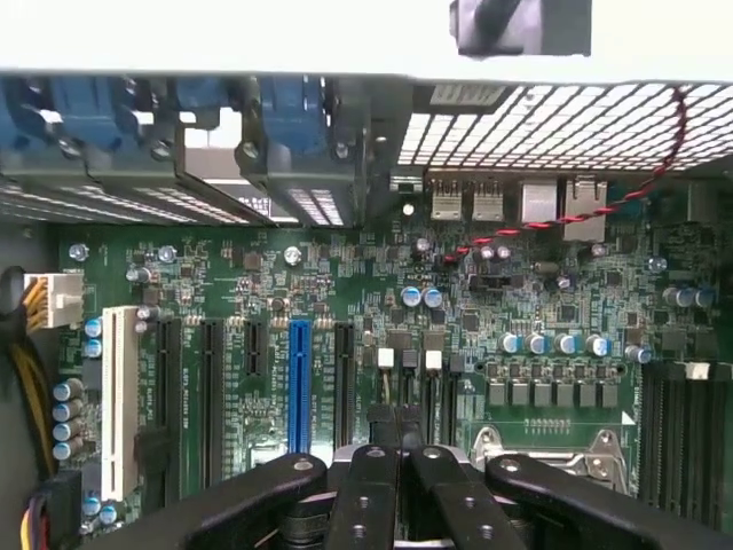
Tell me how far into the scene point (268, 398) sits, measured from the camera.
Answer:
About 21cm from the camera.
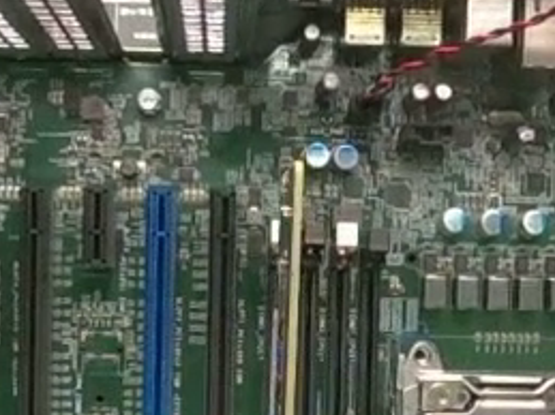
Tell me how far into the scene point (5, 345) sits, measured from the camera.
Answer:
About 27cm from the camera.
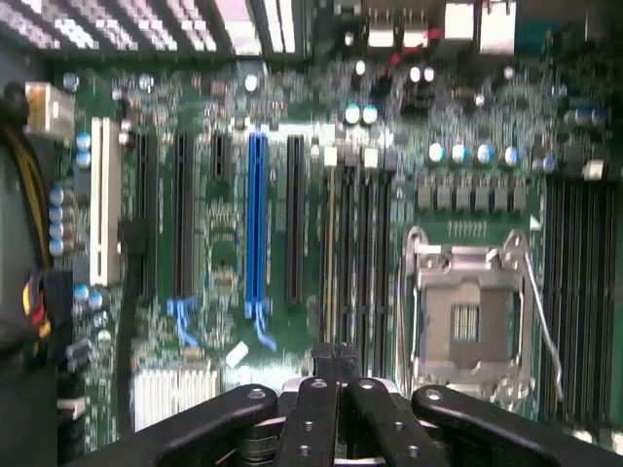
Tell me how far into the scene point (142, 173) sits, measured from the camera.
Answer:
About 20cm from the camera.
